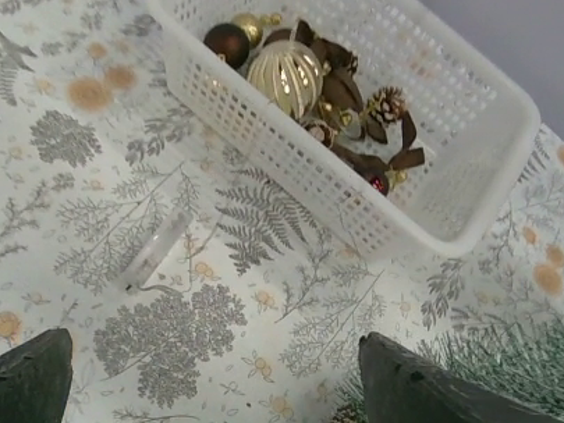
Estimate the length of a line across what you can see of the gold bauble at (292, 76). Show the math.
Actual size: about 6.8 cm
Edge pixels: (262, 51), (318, 97)
Size in pixels = sqrt((318 - 262)^2 + (97 - 51)^2) = 72 px
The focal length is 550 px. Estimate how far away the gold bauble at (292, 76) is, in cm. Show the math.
Depth = focal length * actual size / size in pixels = 550 * 6.8 / 72 = 51.9 cm
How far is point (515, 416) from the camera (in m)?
0.089
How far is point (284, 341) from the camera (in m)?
0.468
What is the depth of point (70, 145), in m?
0.482
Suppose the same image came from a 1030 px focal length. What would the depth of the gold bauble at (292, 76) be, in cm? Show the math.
Depth = focal length * actual size / size in pixels = 1030 * 6.8 / 72 = 97.3 cm
